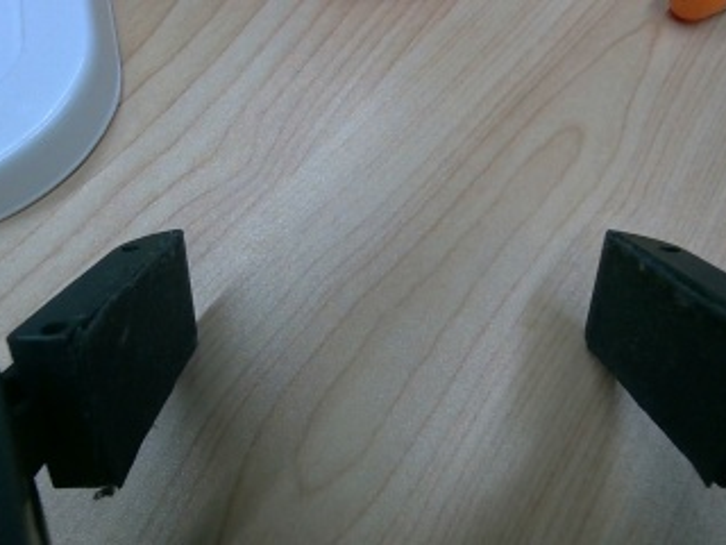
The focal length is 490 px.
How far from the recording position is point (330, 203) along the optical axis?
0.113 meters

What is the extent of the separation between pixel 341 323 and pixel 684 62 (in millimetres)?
117

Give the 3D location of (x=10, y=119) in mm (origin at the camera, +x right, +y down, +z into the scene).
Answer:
(-77, -33, 106)

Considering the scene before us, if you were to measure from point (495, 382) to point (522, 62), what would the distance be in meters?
0.087

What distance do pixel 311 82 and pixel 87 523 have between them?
10.8cm

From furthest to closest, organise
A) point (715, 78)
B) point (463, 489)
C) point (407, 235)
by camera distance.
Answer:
point (715, 78)
point (407, 235)
point (463, 489)

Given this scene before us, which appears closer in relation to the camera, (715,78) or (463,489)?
(463,489)

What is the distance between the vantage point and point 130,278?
0.066 m

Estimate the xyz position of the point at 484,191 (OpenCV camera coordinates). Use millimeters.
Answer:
(28, -19, 114)

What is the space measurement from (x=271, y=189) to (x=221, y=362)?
0.135 ft

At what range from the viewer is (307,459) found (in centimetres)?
9.0

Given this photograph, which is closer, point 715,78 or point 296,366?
point 296,366

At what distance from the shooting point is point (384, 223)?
0.363 ft

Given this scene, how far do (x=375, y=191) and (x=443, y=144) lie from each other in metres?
0.022

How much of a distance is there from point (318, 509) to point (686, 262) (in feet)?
0.232

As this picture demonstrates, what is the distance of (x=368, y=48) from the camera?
0.435ft

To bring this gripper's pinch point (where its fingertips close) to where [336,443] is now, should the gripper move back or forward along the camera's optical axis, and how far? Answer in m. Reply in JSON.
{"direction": "back", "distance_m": 0.020}

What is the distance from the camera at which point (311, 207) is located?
112 millimetres

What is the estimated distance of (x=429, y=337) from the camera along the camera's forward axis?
0.100m

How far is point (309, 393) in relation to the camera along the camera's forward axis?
9.5cm

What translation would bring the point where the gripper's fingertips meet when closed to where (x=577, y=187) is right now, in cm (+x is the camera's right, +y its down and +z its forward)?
(4.2, -2.2, 0.4)

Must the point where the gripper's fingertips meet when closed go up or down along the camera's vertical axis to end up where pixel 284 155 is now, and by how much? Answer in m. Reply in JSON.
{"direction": "up", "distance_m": 0.030}

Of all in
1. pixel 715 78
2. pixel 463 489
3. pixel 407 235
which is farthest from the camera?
pixel 715 78

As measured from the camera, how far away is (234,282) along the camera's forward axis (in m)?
0.104

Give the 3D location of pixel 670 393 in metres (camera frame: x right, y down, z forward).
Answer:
(0.041, 0.016, 0.065)

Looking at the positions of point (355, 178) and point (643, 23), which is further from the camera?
point (643, 23)

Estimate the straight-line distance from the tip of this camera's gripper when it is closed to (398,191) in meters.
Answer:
0.021
